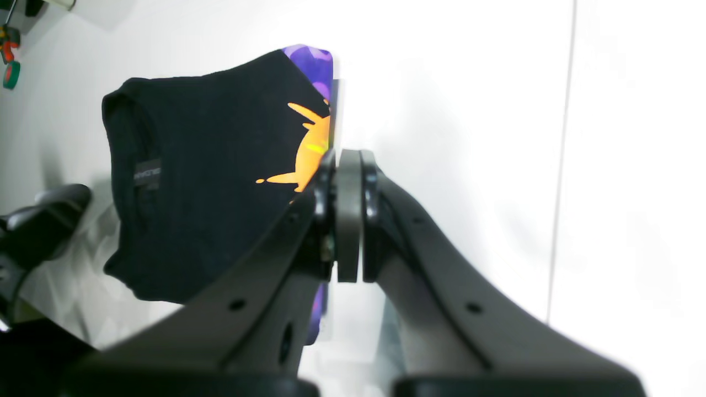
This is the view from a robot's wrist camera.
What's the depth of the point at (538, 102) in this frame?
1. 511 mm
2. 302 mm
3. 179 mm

3. 179 mm

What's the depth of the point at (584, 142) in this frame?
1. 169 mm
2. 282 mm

1. 169 mm

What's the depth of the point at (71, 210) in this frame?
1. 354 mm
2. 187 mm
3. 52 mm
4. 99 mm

1. 354 mm

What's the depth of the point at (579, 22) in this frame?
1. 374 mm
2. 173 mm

2. 173 mm

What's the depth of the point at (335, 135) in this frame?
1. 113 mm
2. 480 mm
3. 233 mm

3. 233 mm

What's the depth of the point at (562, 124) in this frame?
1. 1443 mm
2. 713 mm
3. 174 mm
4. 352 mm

3. 174 mm

